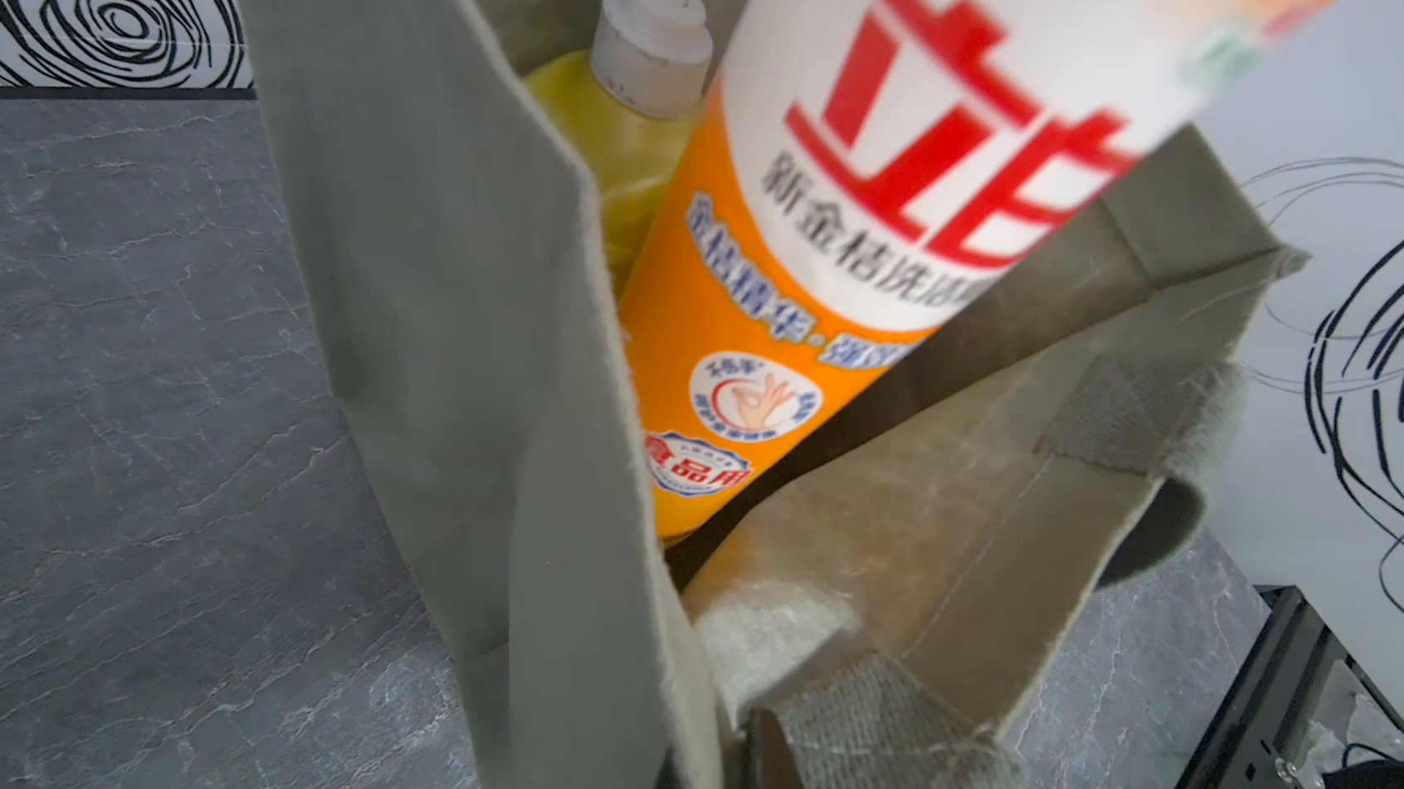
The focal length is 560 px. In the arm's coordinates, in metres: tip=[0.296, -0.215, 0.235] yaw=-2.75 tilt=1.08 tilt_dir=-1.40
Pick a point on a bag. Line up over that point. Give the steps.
Bag: at (905, 561)
Where the gripper would land: (549, 770)
Gap right in the picture ~ 0.048 m
Gap up in the picture ~ 0.034 m
Picture right, in the arm's axes = (cos(yaw), sin(yaw)) = (cos(-2.75), sin(-2.75)) = (-0.924, -0.382)
Picture up, in the arm's axes = (-sin(yaw), cos(yaw)) = (0.382, -0.924)
Move = gap right * picture right + gap up * picture up = 0.048 * (-0.924, -0.382) + 0.034 * (0.382, -0.924) = (-0.031, -0.050) m
New position = tip + move = (0.296, -0.215) + (-0.031, -0.050) = (0.265, -0.265) m
Length of the move = sqrt((-0.031)**2 + (-0.050)**2) = 0.059 m
Already lined up (within 0.02 m)? 0.059 >= 0.02, so no
